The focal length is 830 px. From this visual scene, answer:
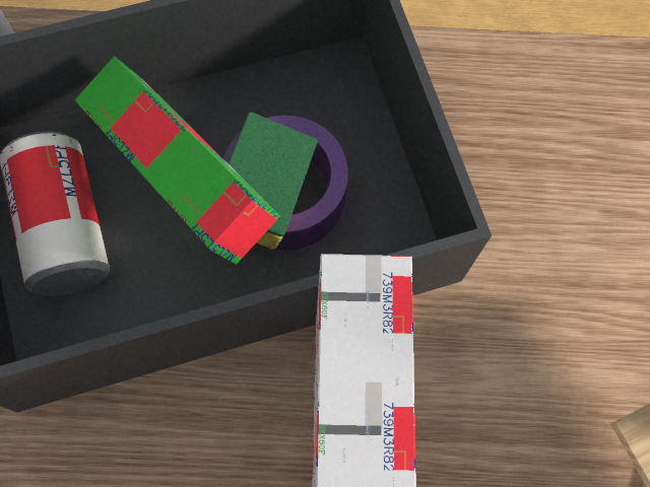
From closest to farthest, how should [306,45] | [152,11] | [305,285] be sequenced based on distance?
1. [305,285]
2. [152,11]
3. [306,45]

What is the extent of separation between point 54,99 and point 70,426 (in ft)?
0.922

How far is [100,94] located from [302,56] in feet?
0.677

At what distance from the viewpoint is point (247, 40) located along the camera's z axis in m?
0.726

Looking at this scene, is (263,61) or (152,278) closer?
(152,278)

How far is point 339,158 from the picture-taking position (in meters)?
0.684

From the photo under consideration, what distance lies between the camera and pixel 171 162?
595mm

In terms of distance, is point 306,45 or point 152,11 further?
point 306,45

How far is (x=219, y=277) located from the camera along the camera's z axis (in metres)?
0.699

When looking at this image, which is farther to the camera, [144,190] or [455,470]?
[144,190]

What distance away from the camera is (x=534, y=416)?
2.203ft

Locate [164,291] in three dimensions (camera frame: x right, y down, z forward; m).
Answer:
(-0.135, 0.040, 0.694)

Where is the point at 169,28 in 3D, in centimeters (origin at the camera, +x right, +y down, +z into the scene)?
(-12.8, -17.6, 67.6)

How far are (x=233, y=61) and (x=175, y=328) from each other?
29.0 centimetres

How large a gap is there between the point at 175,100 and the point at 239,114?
6.0 centimetres

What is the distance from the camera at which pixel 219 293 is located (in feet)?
2.278

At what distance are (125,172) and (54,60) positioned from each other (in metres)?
0.113

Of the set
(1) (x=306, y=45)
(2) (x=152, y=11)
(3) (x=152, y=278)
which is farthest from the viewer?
(1) (x=306, y=45)

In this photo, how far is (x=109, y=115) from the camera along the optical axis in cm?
63.4

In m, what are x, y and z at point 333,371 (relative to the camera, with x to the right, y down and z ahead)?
(0.005, 0.074, 0.477)

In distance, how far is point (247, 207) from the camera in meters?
0.558

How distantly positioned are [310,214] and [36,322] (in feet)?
0.800

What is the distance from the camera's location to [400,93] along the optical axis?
2.293ft
